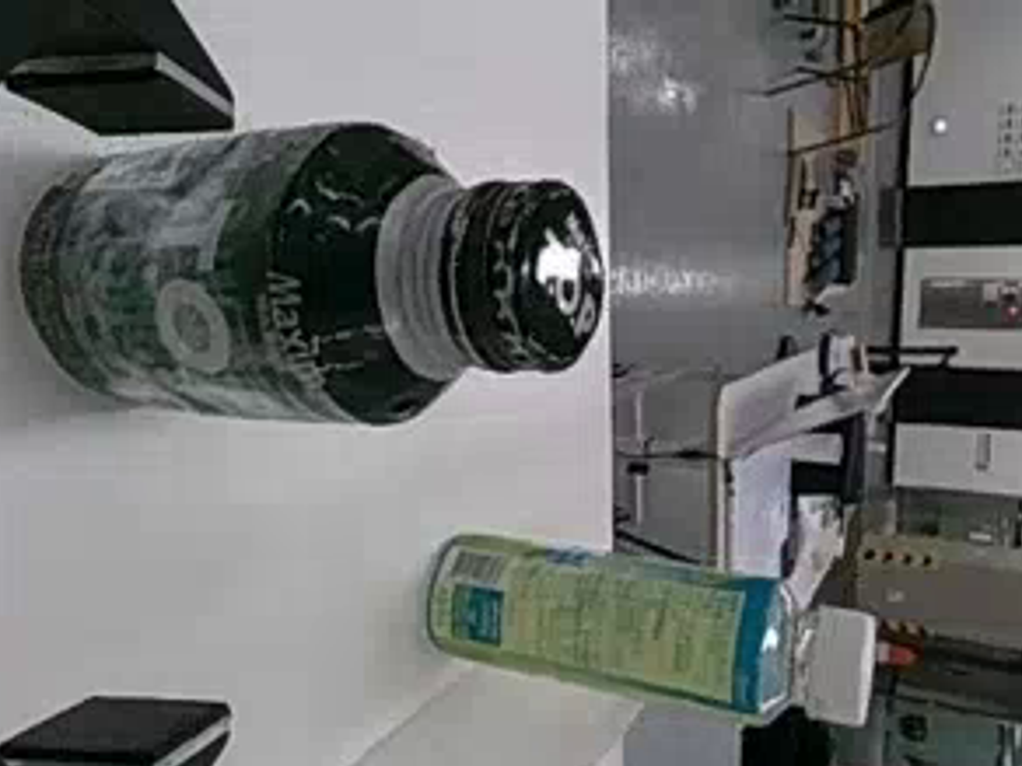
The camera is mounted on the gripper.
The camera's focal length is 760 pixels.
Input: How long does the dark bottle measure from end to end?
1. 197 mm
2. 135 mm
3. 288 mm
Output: 2
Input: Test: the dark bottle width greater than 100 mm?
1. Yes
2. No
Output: 2
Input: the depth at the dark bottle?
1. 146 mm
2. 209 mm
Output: 1
